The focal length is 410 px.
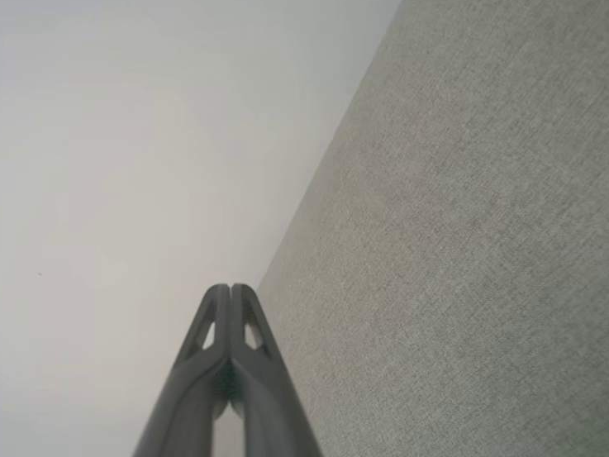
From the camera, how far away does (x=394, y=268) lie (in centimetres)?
24.6

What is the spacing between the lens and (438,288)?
0.210 metres

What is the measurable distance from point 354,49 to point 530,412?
1.671 feet

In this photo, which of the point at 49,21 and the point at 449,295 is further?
the point at 49,21

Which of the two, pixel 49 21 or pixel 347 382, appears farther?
pixel 49 21

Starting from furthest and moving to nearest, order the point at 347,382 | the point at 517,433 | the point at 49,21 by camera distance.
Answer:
the point at 49,21 > the point at 347,382 > the point at 517,433

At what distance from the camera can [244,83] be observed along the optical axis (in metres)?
0.519

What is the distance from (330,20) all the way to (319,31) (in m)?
0.019

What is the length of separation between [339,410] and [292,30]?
45.7 cm

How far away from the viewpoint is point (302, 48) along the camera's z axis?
21.34 inches

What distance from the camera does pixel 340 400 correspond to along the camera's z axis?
10.05 inches

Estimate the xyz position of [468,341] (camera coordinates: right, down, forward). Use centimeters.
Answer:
(6.9, 4.8, 18.5)

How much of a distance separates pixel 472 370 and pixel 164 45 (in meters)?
0.478

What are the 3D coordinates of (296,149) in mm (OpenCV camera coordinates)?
(-13, -106, 566)

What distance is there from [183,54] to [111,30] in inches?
3.47

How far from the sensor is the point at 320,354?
0.295 meters

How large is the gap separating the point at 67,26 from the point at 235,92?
0.690ft

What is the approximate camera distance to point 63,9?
0.438 metres

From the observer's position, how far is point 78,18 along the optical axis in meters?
0.447

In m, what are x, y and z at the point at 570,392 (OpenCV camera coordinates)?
(0.087, 0.054, 0.146)

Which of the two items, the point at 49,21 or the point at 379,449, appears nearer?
the point at 379,449

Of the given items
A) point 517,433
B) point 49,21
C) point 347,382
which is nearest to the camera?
point 517,433

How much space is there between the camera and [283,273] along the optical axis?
42.5 cm
